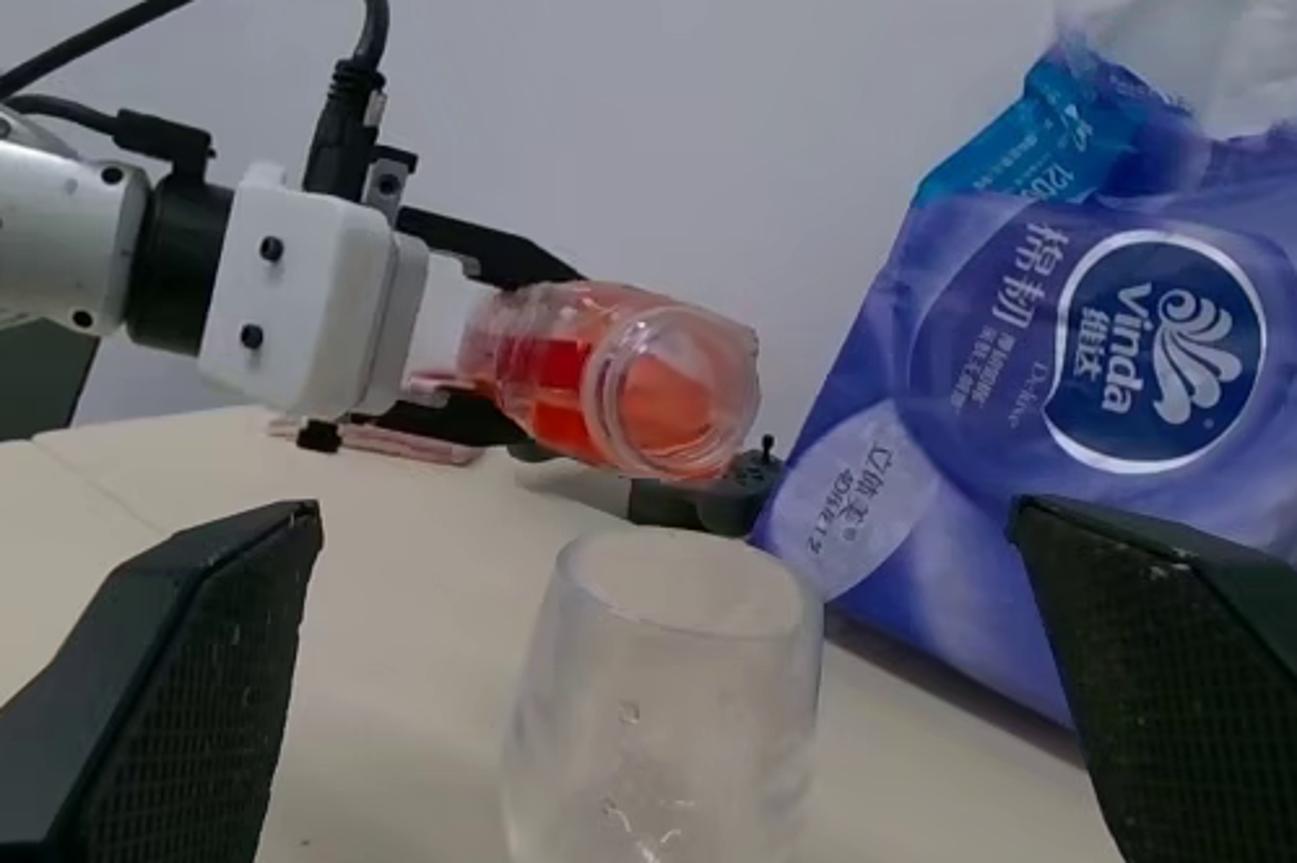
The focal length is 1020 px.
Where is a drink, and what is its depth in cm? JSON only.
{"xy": [573, 373], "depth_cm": 25.6}
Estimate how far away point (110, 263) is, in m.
0.261
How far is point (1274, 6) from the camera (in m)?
0.573
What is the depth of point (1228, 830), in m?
0.070
